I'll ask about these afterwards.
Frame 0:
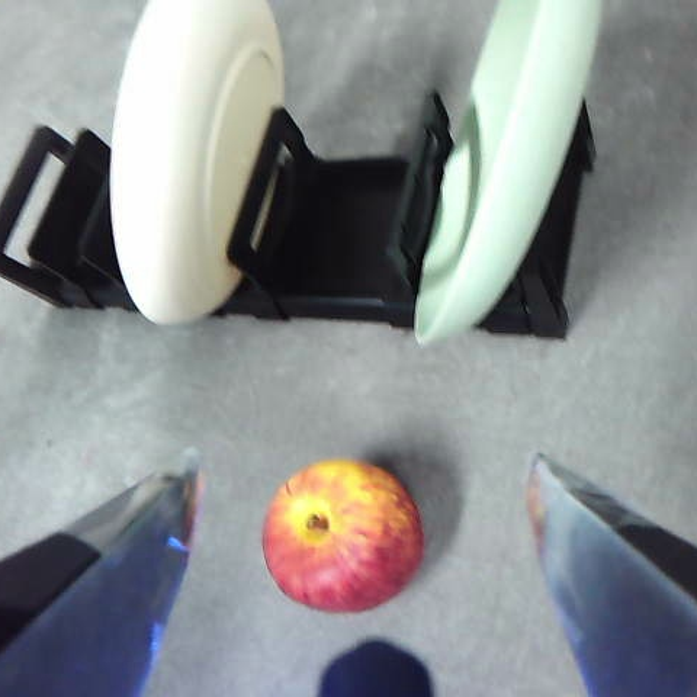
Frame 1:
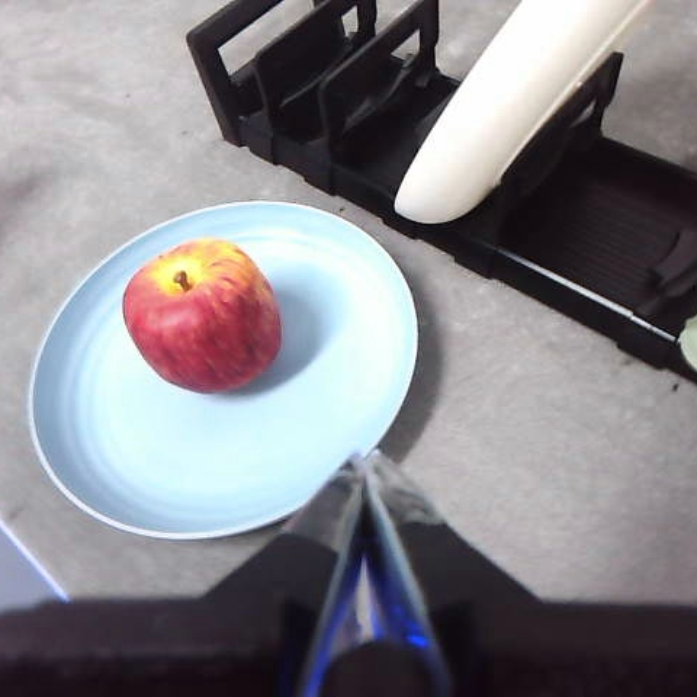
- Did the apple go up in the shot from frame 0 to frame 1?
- yes
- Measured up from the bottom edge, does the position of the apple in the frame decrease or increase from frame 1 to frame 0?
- decrease
